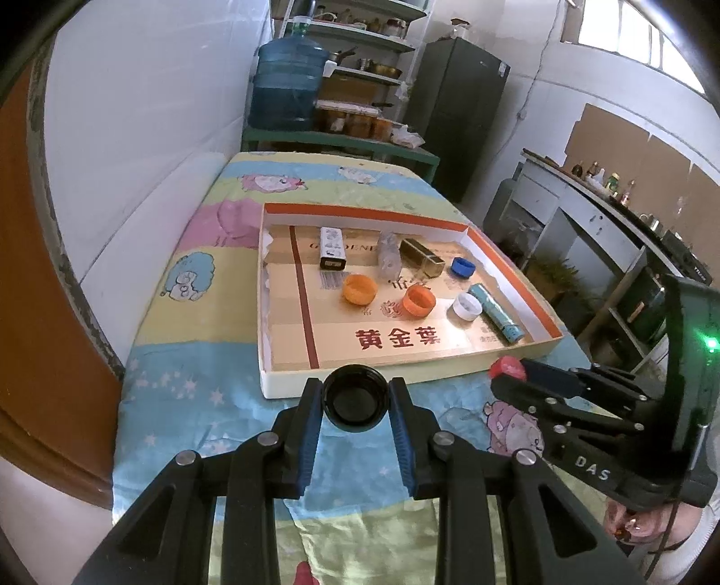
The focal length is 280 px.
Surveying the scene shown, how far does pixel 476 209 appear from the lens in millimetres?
2235

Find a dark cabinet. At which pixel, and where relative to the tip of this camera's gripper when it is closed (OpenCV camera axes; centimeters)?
(458,108), offset (79.2, -163.2, 145.8)

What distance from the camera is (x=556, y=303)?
114.0 cm

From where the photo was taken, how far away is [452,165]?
6.521ft

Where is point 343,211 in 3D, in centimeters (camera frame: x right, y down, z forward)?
(-1.7, -12.8, 32.5)

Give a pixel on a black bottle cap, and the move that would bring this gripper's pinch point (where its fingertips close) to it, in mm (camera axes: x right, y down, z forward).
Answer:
(356, 396), offset (0, 2, -11)

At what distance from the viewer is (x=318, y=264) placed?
0.881 feet

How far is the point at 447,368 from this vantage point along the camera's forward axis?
19.6 cm

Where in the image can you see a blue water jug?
[288, 86]

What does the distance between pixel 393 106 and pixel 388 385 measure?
2.32 m

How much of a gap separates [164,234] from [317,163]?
45.3 cm

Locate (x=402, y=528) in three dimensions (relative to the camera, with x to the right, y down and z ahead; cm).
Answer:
(2.6, 12.4, 12.3)

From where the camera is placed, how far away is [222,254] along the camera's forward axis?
0.26 m

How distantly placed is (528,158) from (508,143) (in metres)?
0.95

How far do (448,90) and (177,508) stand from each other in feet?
7.68

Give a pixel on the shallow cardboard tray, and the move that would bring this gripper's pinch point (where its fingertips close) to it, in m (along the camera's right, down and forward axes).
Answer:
(288, 383), offset (-0.039, 0.005, 0.023)

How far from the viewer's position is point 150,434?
124 mm

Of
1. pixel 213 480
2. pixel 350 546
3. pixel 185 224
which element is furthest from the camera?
pixel 185 224

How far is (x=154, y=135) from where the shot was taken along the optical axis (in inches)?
6.11

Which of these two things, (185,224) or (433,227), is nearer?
(185,224)
